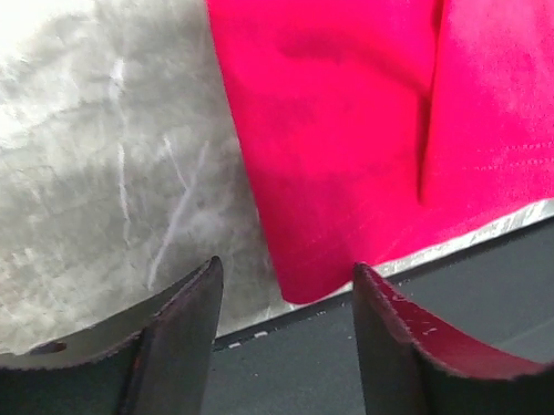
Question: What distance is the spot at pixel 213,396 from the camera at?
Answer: About 17.0cm.

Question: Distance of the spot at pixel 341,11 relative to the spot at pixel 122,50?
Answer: About 6.3cm.

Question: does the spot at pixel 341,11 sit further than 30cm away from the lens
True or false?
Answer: False.

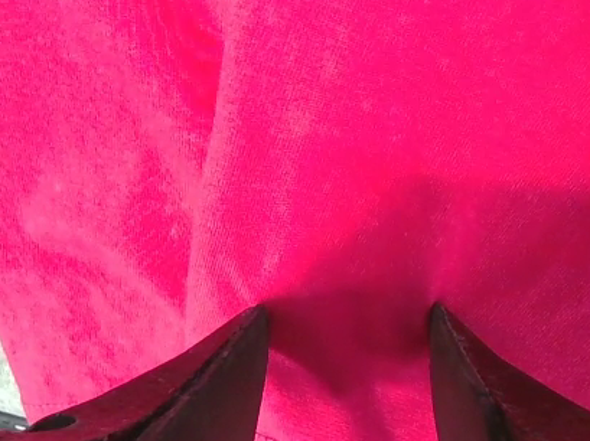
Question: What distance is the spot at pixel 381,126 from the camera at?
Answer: About 11.8cm.

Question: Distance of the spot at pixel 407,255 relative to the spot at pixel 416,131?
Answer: About 2.9cm.

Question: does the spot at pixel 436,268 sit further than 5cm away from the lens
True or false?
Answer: True.

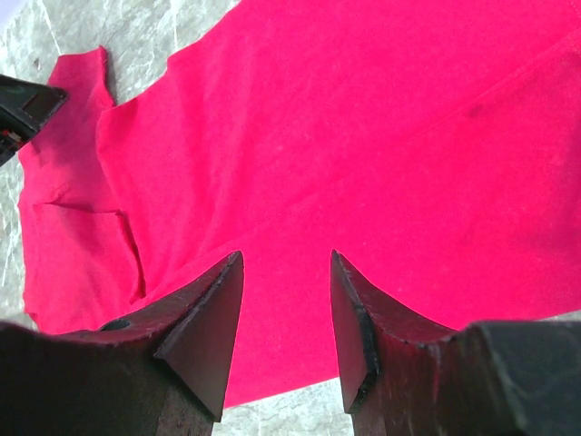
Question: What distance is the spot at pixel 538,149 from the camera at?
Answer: About 20.9cm.

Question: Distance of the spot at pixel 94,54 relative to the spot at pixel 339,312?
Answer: About 42.7cm.

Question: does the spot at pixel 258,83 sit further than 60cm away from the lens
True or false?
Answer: False.

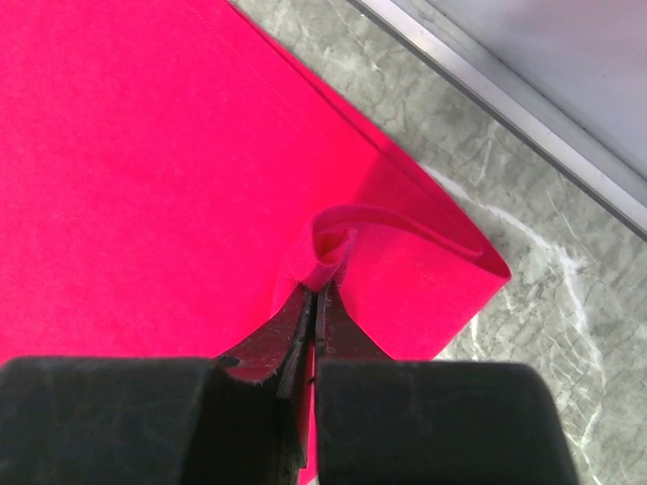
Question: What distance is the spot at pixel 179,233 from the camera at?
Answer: About 22.7cm.

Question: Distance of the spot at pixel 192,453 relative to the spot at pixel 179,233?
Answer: About 21.2cm.

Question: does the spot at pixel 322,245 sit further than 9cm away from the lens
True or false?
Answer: True.

